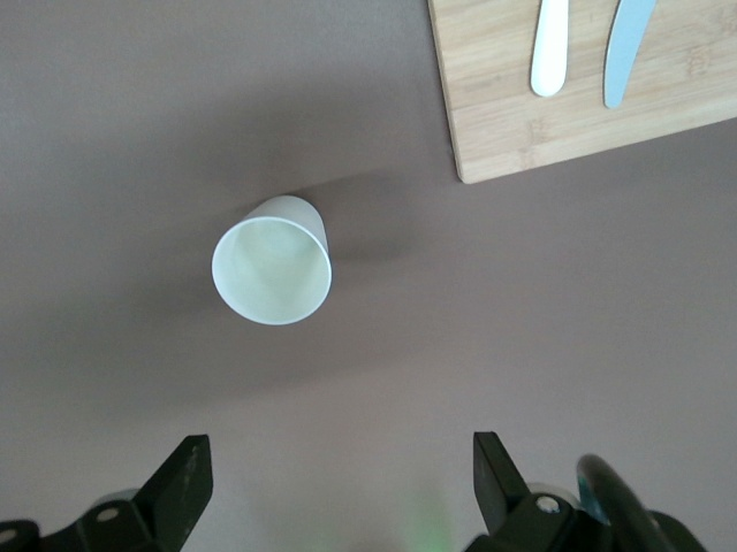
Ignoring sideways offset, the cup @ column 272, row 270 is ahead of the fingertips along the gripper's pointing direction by 18.5 cm.
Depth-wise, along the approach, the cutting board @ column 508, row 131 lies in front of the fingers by 16.7 cm.
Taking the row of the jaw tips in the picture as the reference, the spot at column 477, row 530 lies below it.
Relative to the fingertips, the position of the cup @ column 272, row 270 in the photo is higher.
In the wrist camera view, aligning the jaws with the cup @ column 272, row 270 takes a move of 6.3 cm left and 4.4 cm up.
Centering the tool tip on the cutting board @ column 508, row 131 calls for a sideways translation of 11.0 cm right.
